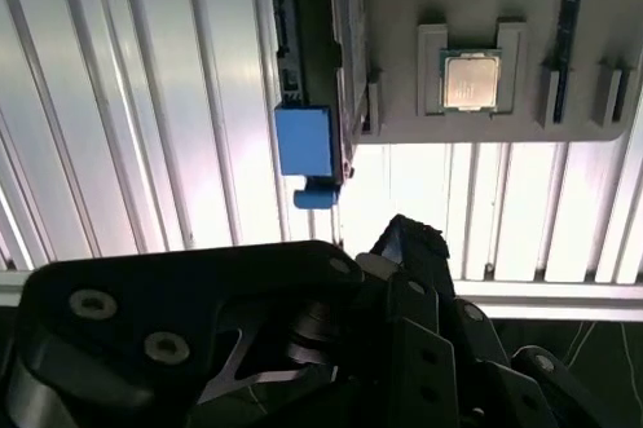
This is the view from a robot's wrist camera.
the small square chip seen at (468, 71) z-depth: 31 cm
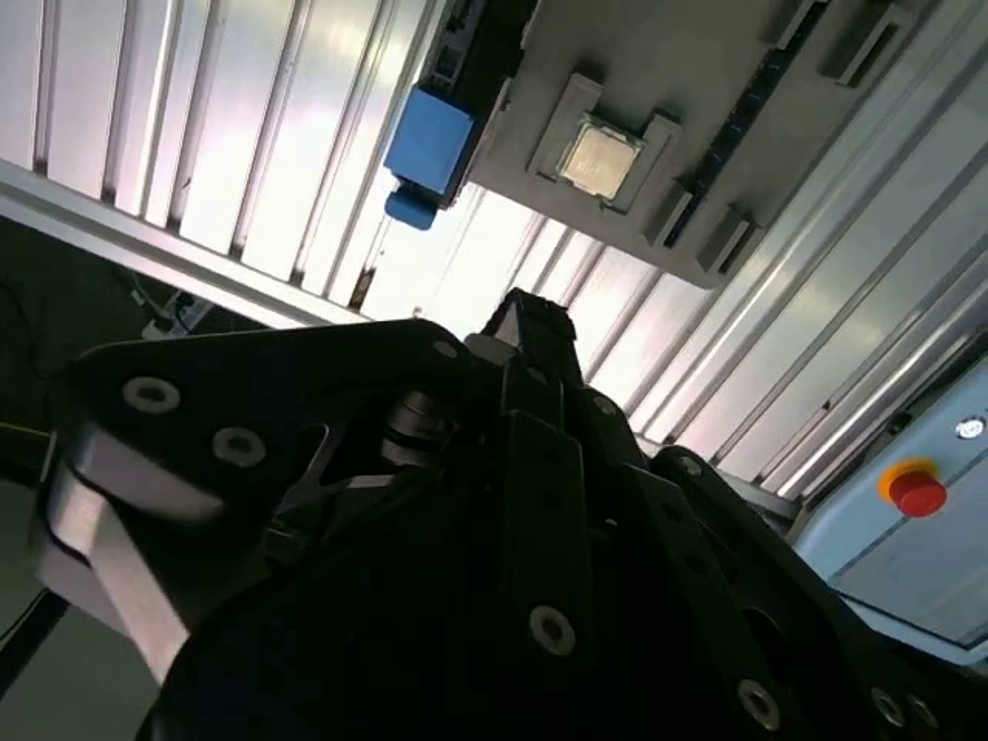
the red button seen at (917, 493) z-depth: 38 cm
